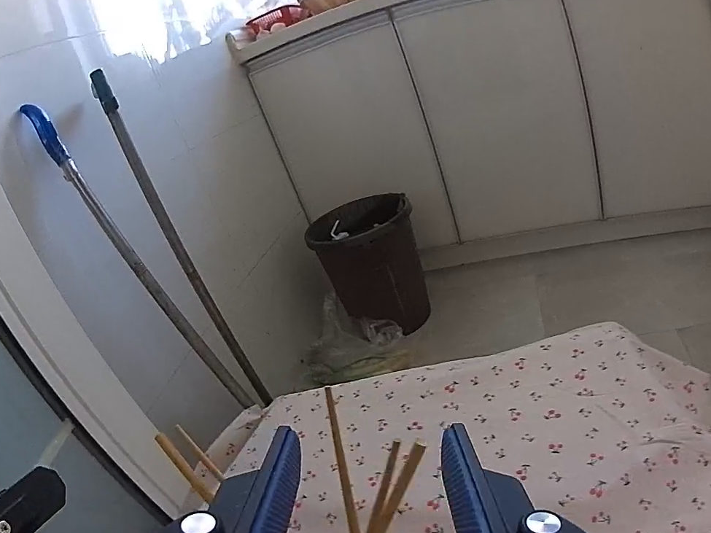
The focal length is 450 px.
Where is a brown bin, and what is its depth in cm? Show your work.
Position in the image: (373, 270)
Endpoints: (328, 276), (419, 259)
Apparent size = sqrt((419 - 328)**2 + (276 - 259)**2) = 93 px
Physical size ~ 21.6 cm
Depth = focal length * physical size / apparent size = 450 * 21.6 / 93 = 104.5 cm
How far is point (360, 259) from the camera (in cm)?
96.1
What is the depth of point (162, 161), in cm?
72.3
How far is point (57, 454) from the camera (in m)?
0.368
